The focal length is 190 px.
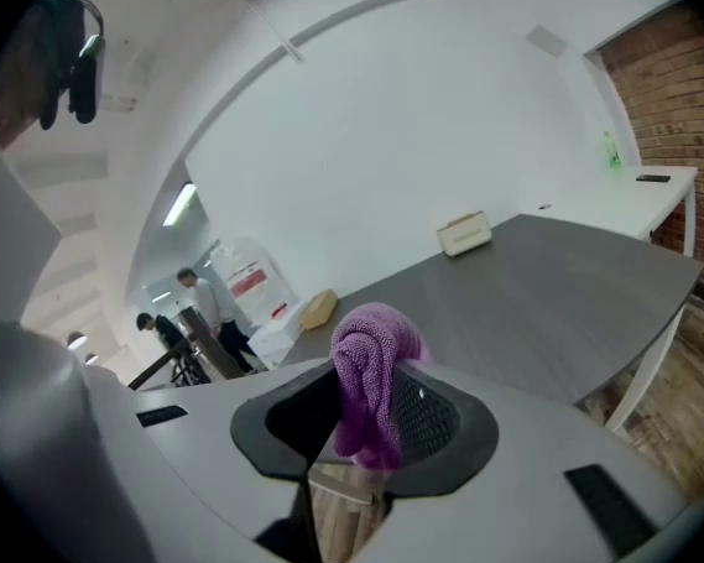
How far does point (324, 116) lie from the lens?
0.69 m

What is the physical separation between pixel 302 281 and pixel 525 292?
0.99 meters

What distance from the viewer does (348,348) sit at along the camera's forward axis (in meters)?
0.09

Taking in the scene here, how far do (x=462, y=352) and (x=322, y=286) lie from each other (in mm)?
817

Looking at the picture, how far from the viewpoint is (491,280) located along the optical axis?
438 millimetres

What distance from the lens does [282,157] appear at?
2.643 ft

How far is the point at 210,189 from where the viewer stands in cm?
96.5

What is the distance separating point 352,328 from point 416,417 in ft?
0.18

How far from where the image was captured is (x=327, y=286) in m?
1.03

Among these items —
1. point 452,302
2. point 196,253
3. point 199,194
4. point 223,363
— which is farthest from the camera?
point 196,253

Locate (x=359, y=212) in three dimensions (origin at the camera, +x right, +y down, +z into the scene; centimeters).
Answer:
(3.3, -32.5, 83.6)

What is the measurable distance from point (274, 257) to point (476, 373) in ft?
3.45

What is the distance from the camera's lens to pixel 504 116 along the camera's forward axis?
0.50 metres

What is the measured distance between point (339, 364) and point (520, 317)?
39.2 cm

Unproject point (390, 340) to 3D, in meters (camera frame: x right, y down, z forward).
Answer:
(0.020, 0.031, 0.094)

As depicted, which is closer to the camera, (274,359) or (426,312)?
(426,312)

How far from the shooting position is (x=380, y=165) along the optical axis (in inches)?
28.80

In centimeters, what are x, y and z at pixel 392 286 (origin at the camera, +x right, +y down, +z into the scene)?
(17.7, 2.3, 79.6)

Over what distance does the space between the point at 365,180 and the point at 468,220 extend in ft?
1.56

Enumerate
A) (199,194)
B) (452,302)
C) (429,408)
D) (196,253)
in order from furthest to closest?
(196,253)
(199,194)
(452,302)
(429,408)

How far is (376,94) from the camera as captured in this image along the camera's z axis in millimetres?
600

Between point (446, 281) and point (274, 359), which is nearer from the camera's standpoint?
point (446, 281)

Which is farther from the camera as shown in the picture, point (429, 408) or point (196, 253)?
point (196, 253)
